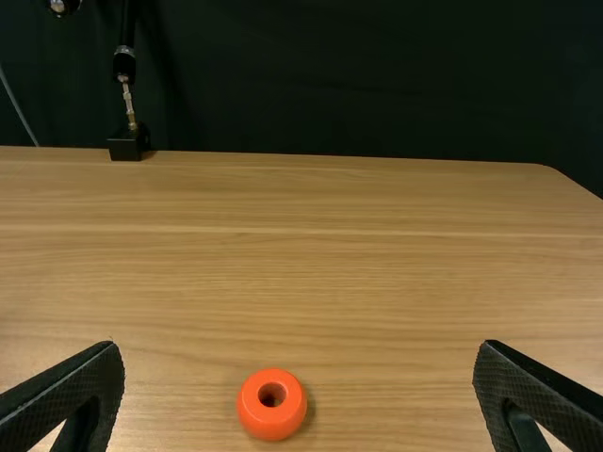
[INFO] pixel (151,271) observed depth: 34.8 cm.
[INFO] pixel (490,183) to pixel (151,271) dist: 49.3 cm.
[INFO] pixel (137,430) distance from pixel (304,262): 20.3 cm.
